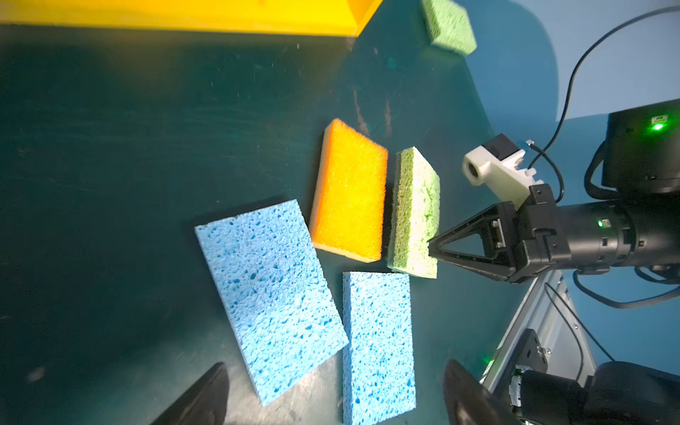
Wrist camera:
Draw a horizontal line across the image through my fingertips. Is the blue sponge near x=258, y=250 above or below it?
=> In the image, the blue sponge near x=258, y=250 is above the fingertips.
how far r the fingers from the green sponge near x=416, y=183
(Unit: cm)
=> That's about 20.9 cm.
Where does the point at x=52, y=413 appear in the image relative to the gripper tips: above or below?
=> The point at x=52, y=413 appears below the gripper tips in the image.
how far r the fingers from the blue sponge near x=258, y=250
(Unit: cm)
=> That's about 10.3 cm.
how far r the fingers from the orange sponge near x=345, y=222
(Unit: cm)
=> That's about 13.3 cm.
